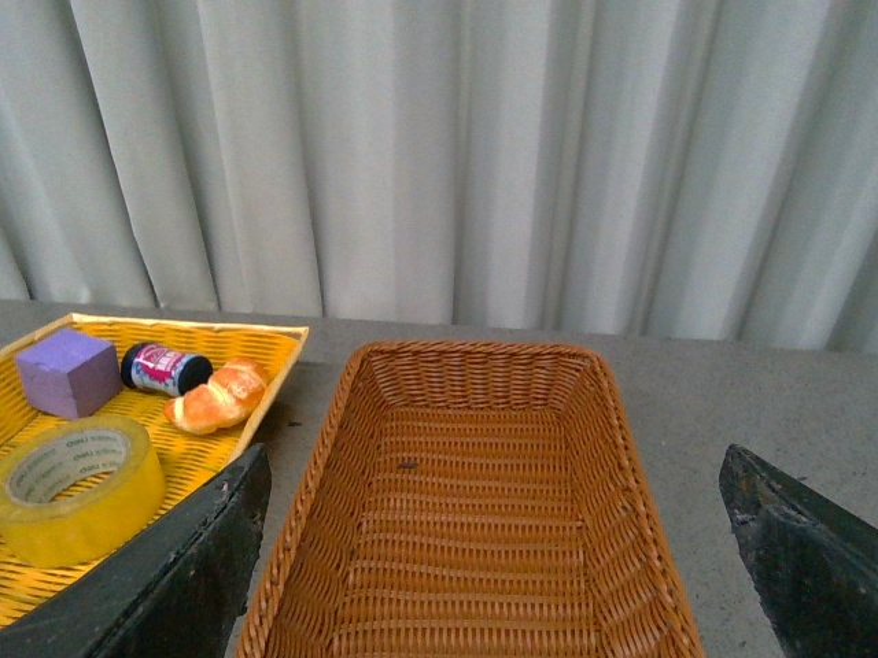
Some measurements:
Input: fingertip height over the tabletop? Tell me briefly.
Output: The tool tip's height over the tabletop is 0.270 m.
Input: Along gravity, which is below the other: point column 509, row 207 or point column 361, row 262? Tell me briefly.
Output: Of point column 509, row 207 and point column 361, row 262, point column 361, row 262 is lower.
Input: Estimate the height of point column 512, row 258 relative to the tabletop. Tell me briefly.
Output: Relative to the tabletop, the height of point column 512, row 258 is 0.094 m.
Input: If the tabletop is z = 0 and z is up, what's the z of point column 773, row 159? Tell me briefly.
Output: Point column 773, row 159 is 0.226 m above the tabletop.
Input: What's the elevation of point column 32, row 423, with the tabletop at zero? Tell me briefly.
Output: Measured up from the tabletop, point column 32, row 423 is at 0.000 m.
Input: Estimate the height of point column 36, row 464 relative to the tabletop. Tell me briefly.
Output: Relative to the tabletop, the height of point column 36, row 464 is 0.043 m.
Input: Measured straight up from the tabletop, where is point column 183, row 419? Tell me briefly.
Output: Point column 183, row 419 is 0.033 m above the tabletop.
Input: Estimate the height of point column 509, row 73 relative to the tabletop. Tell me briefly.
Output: Measured up from the tabletop, point column 509, row 73 is at 0.299 m.
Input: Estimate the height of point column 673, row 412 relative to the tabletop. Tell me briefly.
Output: Measured up from the tabletop, point column 673, row 412 is at 0.000 m.
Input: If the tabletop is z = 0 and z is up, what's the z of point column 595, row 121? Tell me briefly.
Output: Relative to the tabletop, the height of point column 595, row 121 is 0.251 m.
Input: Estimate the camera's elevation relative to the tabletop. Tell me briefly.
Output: The lens's height over the tabletop is 0.339 m.
